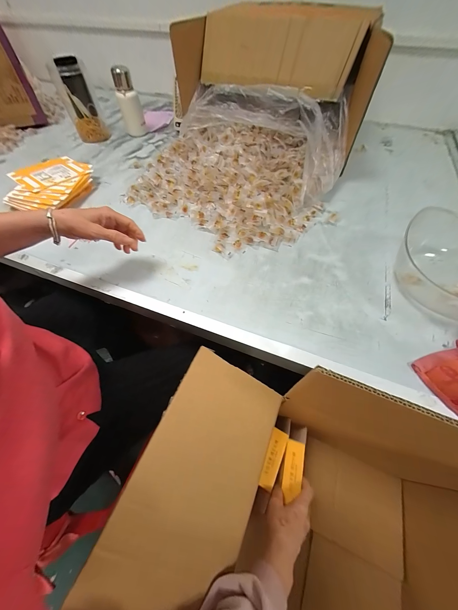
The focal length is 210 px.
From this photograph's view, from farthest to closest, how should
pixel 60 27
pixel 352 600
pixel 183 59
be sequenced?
1. pixel 60 27
2. pixel 183 59
3. pixel 352 600

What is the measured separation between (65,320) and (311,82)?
0.926m

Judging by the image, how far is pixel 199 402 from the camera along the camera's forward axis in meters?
0.302

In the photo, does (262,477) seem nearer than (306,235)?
Yes

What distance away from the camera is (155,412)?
1.432ft

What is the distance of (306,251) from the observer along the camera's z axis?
501mm

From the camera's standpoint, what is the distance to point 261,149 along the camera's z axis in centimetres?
64.9

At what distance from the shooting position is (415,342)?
38.4cm

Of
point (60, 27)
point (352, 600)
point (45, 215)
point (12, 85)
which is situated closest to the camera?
point (45, 215)

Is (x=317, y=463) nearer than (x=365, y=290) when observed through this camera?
No

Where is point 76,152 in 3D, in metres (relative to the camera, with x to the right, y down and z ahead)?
(-0.597, -0.598, 0.839)

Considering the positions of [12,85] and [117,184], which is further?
[12,85]

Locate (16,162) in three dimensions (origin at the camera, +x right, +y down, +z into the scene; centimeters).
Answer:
(-76.7, -51.2, 77.2)

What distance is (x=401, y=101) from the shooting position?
83.5 cm

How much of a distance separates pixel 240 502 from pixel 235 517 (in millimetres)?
15

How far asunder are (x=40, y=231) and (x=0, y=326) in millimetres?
190

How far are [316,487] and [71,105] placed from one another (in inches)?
55.05

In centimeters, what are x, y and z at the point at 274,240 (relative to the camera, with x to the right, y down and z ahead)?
(10.9, -15.4, 50.9)

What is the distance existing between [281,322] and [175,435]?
0.251 metres

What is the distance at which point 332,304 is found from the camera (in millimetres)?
428

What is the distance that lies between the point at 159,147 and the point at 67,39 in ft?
2.965

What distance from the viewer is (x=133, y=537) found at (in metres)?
0.227

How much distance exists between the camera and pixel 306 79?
57.7 cm
